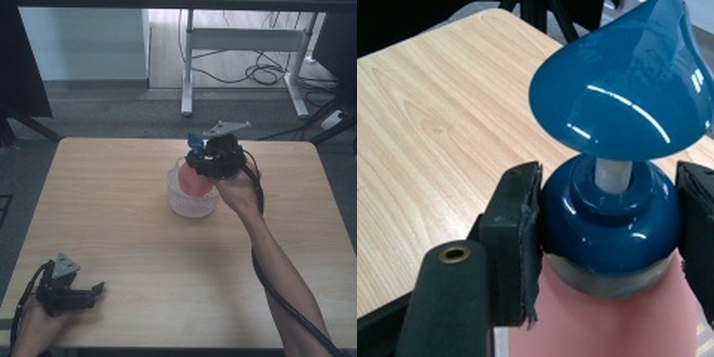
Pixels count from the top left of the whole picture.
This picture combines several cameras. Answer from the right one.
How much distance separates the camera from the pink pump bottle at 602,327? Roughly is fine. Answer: about 9 centimetres
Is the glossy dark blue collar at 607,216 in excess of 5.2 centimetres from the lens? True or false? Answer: true
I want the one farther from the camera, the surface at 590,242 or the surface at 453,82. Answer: the surface at 453,82
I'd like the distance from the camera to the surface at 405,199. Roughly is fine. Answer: about 33 centimetres
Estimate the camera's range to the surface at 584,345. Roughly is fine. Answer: about 9 centimetres
